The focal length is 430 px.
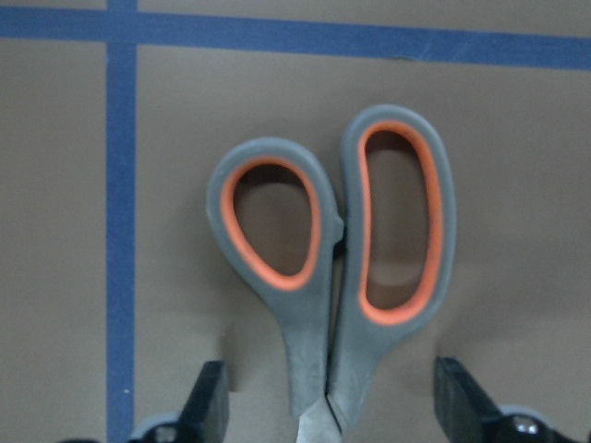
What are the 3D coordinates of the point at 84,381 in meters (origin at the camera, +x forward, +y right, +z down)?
(0.155, -0.077, 0.058)

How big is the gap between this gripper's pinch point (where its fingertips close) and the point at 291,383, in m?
0.018

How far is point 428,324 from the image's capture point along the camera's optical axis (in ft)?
0.490

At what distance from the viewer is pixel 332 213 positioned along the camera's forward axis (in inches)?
5.47

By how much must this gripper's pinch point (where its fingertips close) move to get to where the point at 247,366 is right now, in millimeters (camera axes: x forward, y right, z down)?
(-7, -30, -6)

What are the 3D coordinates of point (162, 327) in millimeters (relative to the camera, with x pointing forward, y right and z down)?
(152, -47, 37)

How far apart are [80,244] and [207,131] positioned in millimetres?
59

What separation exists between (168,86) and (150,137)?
0.018 m

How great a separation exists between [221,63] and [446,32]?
0.073m

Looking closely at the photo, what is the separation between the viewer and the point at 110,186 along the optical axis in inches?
5.75

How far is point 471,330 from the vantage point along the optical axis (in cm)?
14.9

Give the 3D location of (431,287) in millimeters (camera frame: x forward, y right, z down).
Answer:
(144, 45, 22)

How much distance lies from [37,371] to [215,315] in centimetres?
6.9

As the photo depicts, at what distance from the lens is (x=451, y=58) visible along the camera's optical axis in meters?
0.138

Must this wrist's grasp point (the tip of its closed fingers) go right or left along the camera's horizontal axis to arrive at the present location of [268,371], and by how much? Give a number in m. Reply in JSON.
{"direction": "left", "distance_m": 0.022}

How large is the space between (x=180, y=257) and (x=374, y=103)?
0.084 meters

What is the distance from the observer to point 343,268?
0.470ft

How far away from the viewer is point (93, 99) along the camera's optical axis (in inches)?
5.62

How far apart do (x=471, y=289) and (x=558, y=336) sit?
3.5 centimetres

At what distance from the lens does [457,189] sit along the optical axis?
144 mm

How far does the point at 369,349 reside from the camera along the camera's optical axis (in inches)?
5.76
